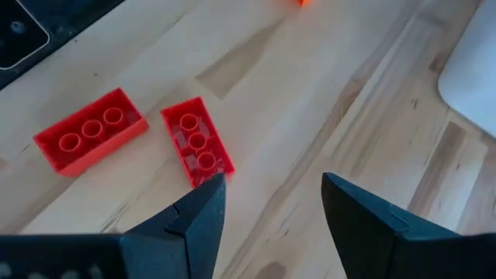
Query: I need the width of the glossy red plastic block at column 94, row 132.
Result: About 0.035m across.
